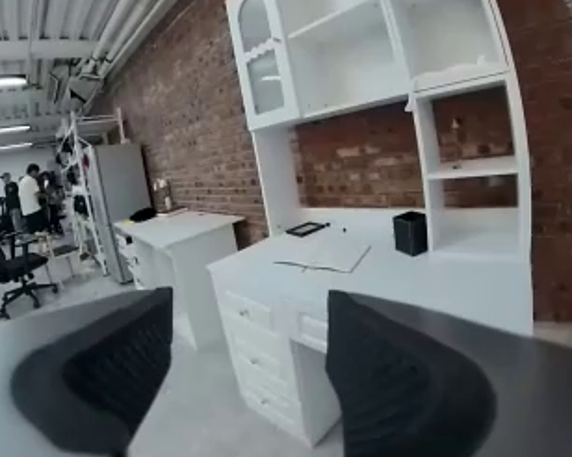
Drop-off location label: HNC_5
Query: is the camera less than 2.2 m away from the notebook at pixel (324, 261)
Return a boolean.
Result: True
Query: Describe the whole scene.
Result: A white desk with drawers and a tall hutch stands against a red brick wall, with papers and a few dark items on it. Another white desk and a grey cabinet or fridge are further back, and people and an office chair can be seen at the far left. Two dark gripper fingers frame the bottom of the view.
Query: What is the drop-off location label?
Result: The drop-off location label is HNC_5.
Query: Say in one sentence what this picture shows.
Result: A robot or hand-held gripper with two dark fingers faces a white desk with shelves against a brick wall in a large room.
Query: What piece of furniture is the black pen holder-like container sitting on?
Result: The white desk with shelves.
